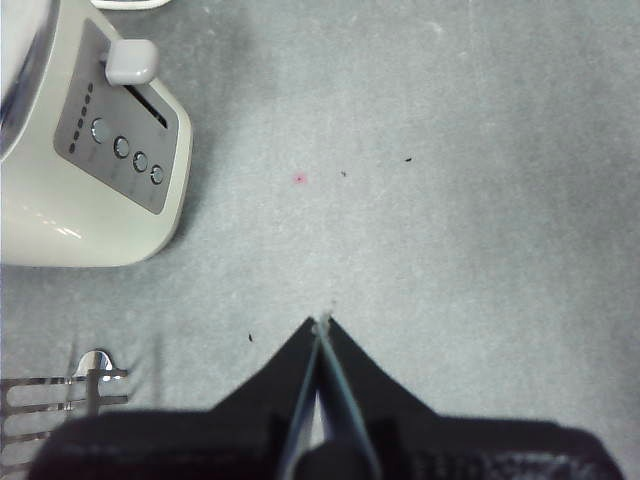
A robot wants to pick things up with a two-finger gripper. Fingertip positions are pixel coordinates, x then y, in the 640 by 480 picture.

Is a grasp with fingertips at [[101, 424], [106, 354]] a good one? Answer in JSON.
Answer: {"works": true}

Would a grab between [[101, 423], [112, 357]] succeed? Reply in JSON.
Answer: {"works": true}

